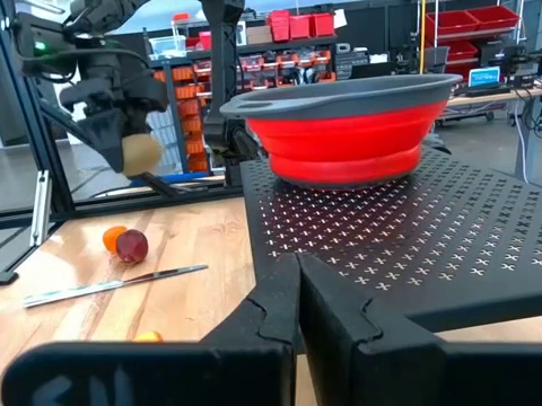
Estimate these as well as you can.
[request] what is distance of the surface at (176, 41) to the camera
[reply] That's 2.881 m.
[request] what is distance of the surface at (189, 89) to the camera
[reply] That's 2.701 m.
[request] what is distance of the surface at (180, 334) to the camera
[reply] That's 0.370 m.
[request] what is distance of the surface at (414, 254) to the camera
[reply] That's 0.206 m.
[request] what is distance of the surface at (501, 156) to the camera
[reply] That's 3.596 m.
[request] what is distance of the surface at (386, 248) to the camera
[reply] That's 0.215 m.
